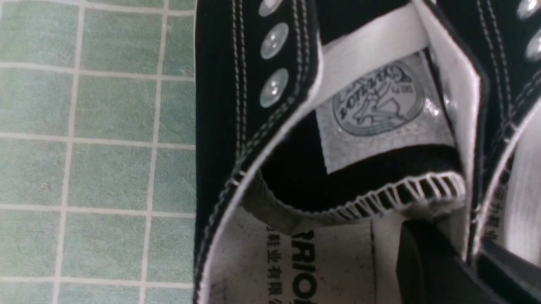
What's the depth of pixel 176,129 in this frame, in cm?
21.9 centimeters
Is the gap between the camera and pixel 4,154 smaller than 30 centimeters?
yep
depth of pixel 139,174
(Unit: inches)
8.5 inches
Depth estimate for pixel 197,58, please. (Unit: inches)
8.5 inches
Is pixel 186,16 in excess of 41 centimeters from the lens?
nope
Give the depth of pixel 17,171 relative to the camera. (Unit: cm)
21.6 centimeters
